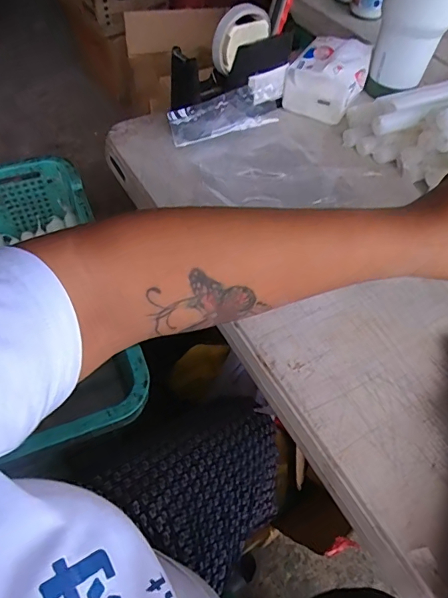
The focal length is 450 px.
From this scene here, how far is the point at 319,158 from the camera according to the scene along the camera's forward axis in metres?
0.574

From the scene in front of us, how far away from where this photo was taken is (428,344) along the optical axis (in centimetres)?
42.7

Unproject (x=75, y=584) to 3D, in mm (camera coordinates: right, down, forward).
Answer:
(-66, 128, 199)

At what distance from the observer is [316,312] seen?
17.69 inches

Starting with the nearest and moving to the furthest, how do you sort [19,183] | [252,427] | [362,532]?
1. [362,532]
2. [252,427]
3. [19,183]

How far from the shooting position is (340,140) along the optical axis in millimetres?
621

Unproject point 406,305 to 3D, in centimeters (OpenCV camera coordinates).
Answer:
(18.5, 0.6, 45.2)

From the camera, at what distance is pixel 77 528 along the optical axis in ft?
0.724

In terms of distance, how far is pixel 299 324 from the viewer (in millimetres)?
437

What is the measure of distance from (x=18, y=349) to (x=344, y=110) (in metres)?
0.572

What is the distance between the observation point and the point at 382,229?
284mm

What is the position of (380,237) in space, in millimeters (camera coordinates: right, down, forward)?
(99, -39, 281)

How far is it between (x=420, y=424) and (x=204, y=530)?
0.248m

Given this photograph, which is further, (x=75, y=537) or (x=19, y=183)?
(x=19, y=183)

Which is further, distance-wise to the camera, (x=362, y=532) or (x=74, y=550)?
(x=362, y=532)

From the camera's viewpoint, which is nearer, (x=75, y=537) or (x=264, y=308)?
(x=75, y=537)

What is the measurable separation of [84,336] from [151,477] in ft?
0.891

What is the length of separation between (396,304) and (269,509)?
31.4cm

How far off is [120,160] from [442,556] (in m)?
0.541

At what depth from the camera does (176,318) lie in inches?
11.15

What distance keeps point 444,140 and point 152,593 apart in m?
0.497

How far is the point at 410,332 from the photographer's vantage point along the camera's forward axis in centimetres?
43.4

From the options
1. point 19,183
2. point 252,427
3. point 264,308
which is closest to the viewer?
point 264,308
